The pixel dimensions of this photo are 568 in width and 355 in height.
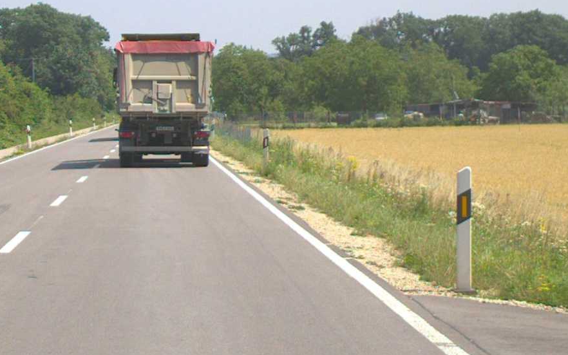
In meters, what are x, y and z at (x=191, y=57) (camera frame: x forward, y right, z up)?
(58.63, -2.45, 3.17)

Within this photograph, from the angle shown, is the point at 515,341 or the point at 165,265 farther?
the point at 165,265

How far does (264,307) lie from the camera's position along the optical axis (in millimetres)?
16982

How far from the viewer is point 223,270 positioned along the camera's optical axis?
67.1 feet

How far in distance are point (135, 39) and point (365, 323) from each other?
4325 cm

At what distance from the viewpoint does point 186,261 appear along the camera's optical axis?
21.8 metres

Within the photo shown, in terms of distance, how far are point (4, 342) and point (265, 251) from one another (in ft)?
30.6

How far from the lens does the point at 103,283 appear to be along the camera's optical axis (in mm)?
19189

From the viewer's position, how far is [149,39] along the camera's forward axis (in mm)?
58653

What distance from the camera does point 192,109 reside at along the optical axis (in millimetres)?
58227

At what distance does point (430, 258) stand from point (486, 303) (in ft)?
15.1

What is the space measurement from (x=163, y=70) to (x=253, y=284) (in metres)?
39.5

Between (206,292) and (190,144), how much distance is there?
40.2 meters

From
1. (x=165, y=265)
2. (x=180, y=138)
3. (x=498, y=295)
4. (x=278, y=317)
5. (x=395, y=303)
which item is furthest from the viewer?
(x=180, y=138)

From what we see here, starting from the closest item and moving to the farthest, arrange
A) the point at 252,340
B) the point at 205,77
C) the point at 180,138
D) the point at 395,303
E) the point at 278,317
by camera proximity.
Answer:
1. the point at 252,340
2. the point at 278,317
3. the point at 395,303
4. the point at 205,77
5. the point at 180,138

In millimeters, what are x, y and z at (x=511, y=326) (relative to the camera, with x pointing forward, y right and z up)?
(15584, 1588, -1038)

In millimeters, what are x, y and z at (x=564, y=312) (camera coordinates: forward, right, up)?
(17367, 2186, -1043)

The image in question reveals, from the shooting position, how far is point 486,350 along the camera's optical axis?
554 inches

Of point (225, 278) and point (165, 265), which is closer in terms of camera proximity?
point (225, 278)

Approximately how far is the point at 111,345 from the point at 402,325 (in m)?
2.32

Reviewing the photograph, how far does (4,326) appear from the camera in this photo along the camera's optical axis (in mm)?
15327

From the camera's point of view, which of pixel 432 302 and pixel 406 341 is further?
pixel 432 302

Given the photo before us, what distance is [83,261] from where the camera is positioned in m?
21.9
